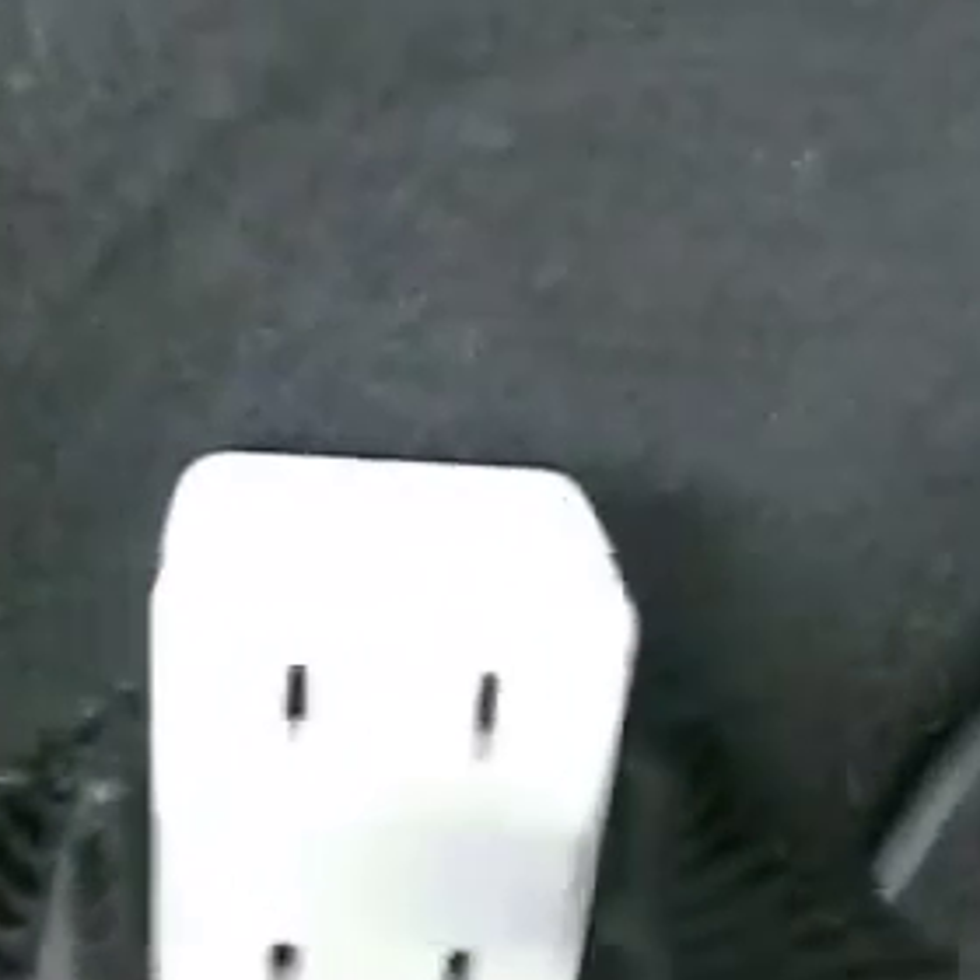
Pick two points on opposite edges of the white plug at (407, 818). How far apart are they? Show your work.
True span ~ 3.0 cm
Edges: (154, 804), (598, 829)
Apparent span = sqrt((598 - 154)**2 + (829 - 804)**2) = 445 px
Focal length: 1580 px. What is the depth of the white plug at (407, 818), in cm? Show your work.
Depth = focal length * true span / apparent span = 1580 * 3.0 / 445 = 10.7 cm
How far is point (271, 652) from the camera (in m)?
0.10
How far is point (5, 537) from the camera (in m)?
0.12
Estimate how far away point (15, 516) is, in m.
0.12
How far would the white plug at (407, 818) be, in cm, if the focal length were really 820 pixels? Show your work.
Depth = focal length * true span / apparent span = 820 * 3.0 / 445 = 5.5 cm
